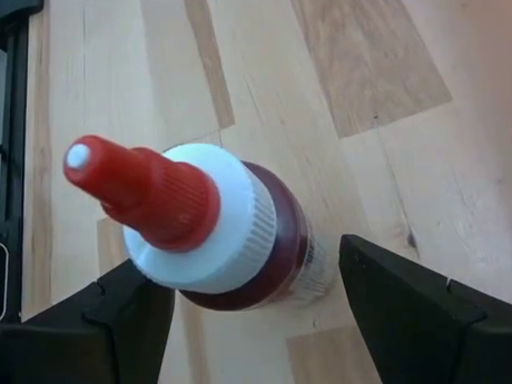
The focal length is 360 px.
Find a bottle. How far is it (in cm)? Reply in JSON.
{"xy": [222, 244], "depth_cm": 6.3}
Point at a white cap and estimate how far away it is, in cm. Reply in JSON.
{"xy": [213, 268], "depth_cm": 6.4}
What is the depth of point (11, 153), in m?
0.237
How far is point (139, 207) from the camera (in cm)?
5.5
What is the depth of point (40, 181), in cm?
21.9
